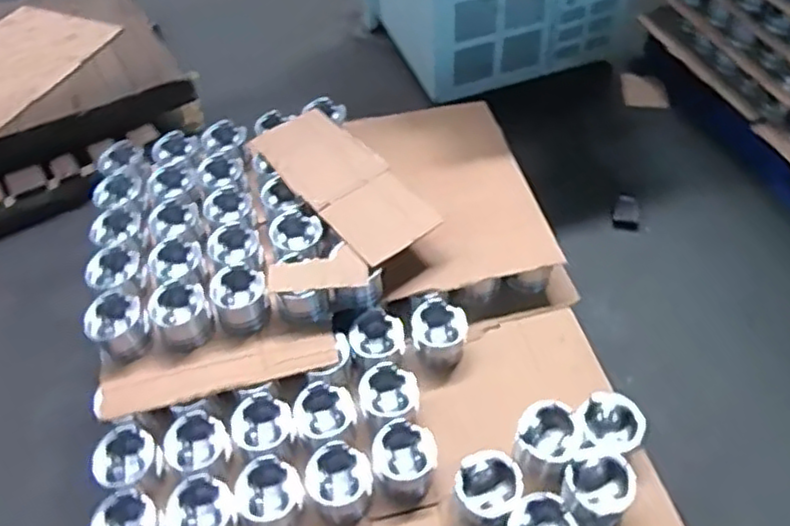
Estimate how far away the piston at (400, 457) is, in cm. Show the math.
Endpoints: (406, 420), (406, 505)
Real size: about 16.2 cm
Size in the image = 505 - 420 = 85 px
Focal length: about 680 px
Depth = focal length * real size / size in the image = 680 * 16.2 / 85 = 129.6 cm
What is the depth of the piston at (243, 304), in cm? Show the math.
Endpoints: (239, 264), (239, 336)
Real size: about 15.0 cm
Size in the image = 336 - 264 = 72 px
Depth = focal length * real size / size in the image = 680 * 15.0 / 72 = 141.7 cm
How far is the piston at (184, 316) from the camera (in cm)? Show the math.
Endpoints: (180, 280), (180, 352)
Real size: about 14.9 cm
Size in the image = 352 - 280 = 72 px
Depth = focal length * real size / size in the image = 680 * 14.9 / 72 = 140.7 cm
